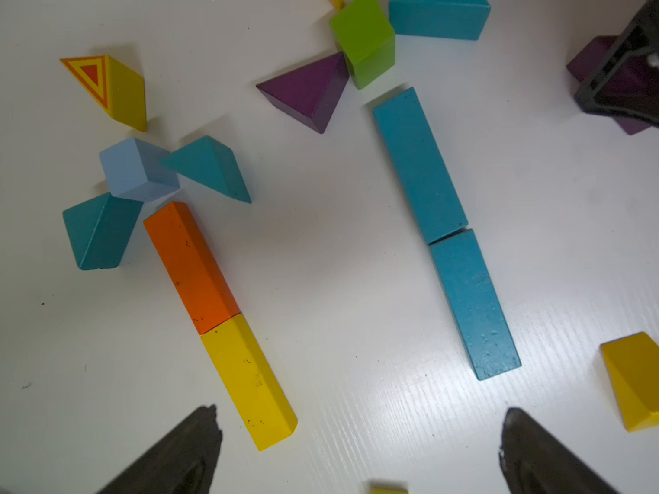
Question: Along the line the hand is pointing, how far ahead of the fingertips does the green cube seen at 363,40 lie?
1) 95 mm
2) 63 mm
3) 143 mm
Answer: 3)

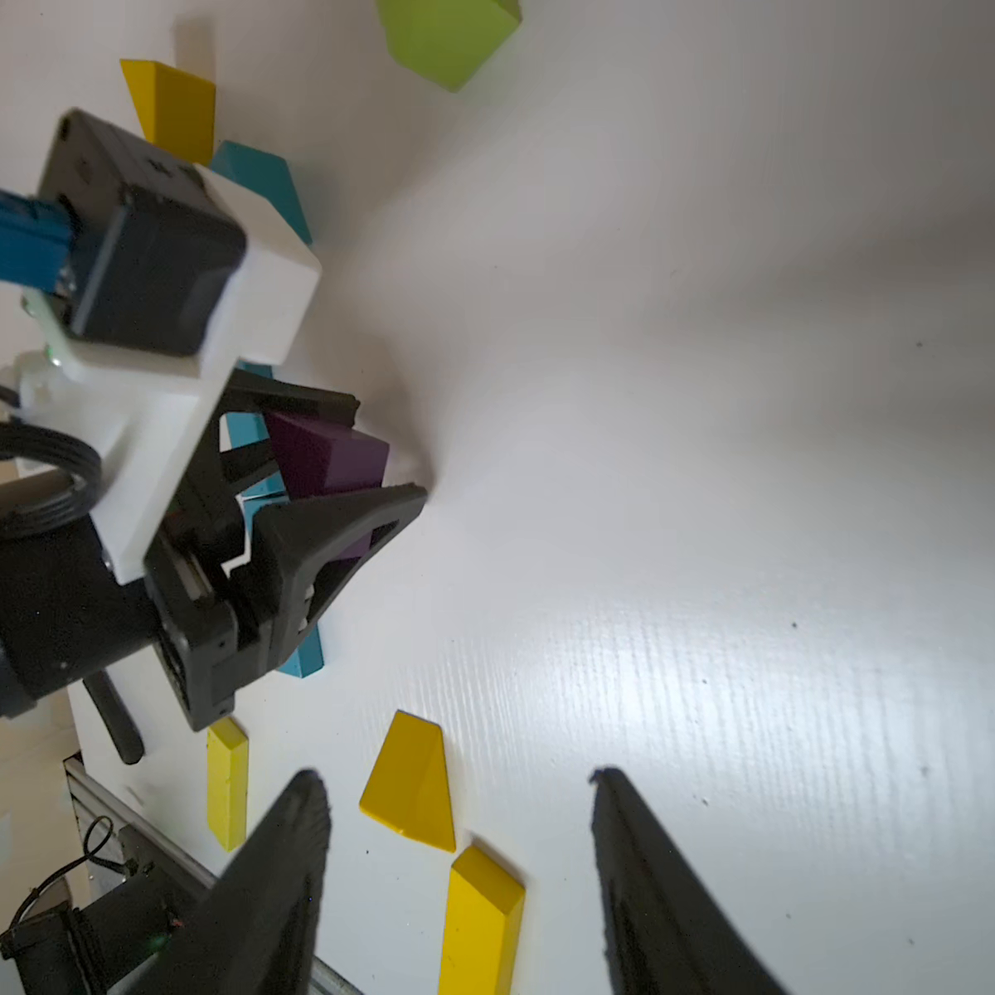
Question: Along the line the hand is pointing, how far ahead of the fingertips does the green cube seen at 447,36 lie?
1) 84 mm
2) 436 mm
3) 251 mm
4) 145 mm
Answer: 4)

